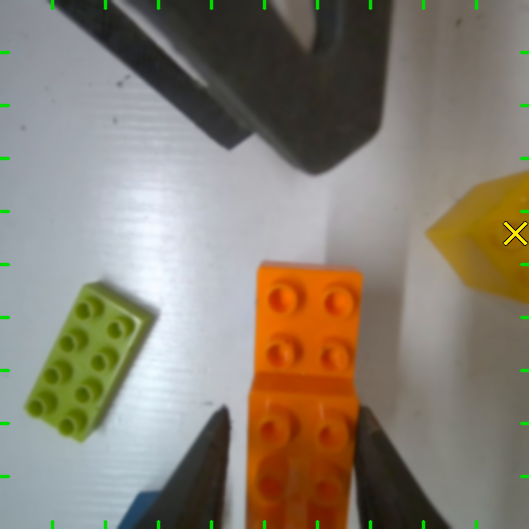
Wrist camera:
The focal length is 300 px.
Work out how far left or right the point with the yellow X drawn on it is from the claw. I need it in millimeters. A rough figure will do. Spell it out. Right seventy-six millimetres
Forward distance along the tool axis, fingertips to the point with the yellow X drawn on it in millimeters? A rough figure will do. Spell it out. Twenty-nine millimetres
